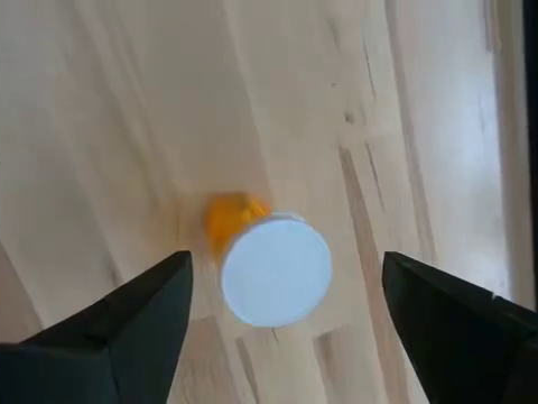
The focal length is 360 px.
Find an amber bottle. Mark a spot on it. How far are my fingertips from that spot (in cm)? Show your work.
Where the fingertips would meet: at (293, 264), depth ≈ 10.9 cm
Amber bottle: at (269, 264), depth ≈ 13.8 cm
Forward = object depth − fingertip depth = 13.8 − 10.9 = 2.9 cm
Right of the fingertips ≈ -0.6 cm
Down from the fingertips ≈ 0.5 cm
Straight-line distance = √(forward² + right² + down²) = √(2.9² + (-0.6)² + 0.5²) = 3.0 cm
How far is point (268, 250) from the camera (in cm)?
13.6
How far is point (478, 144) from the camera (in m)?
0.237
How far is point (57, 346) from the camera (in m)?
0.056
